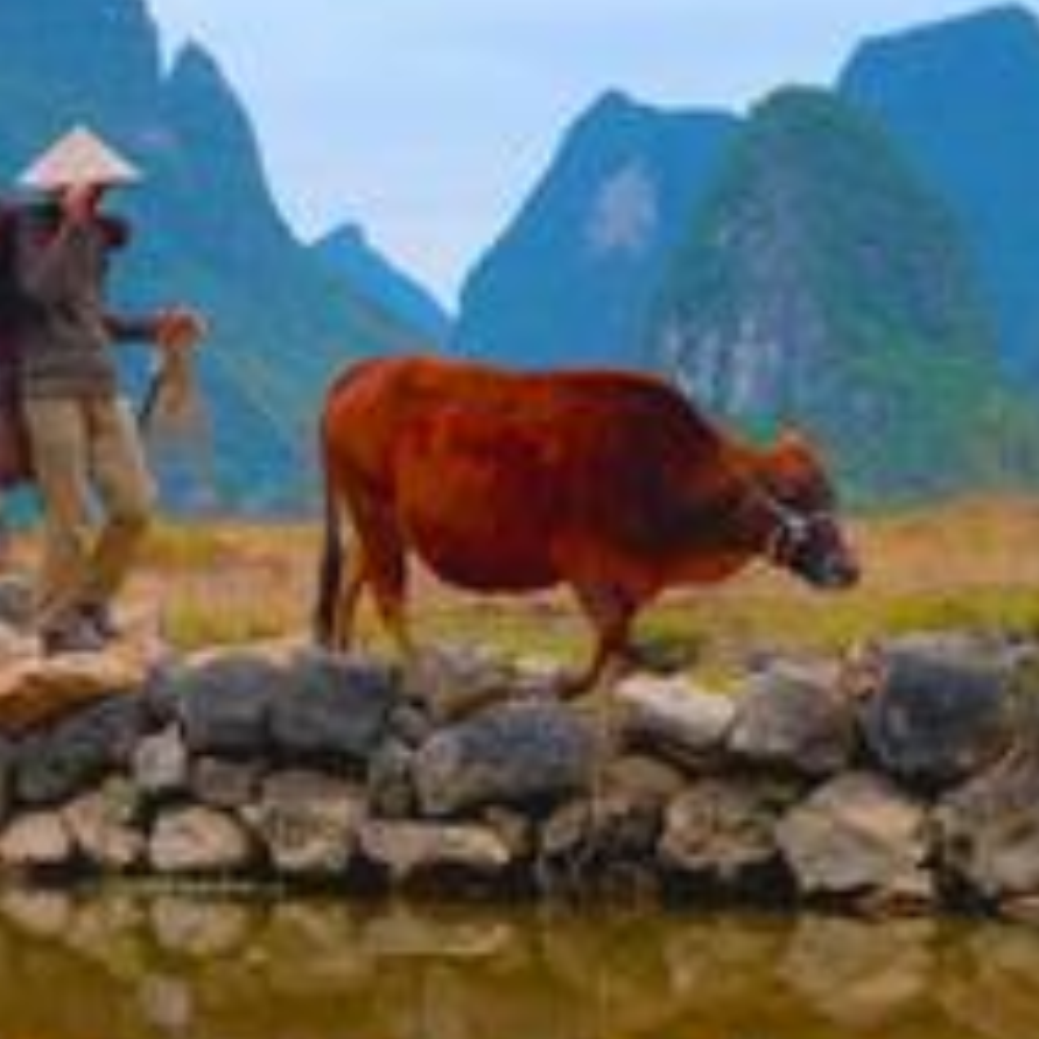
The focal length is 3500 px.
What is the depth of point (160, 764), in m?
10.000
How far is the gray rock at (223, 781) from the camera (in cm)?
992.2
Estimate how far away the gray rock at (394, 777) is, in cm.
970.3
